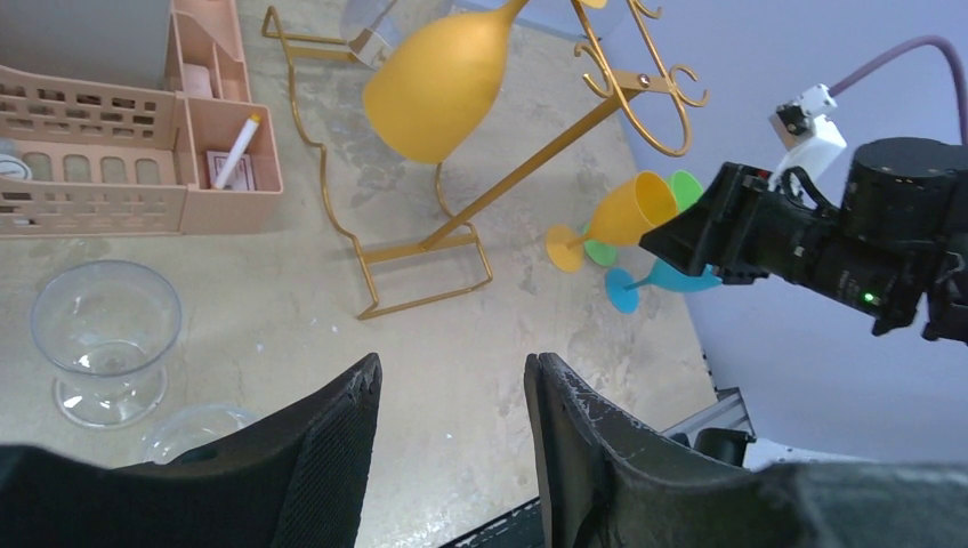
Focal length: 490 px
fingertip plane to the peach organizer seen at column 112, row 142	28.2 cm
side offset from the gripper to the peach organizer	31.4 cm left
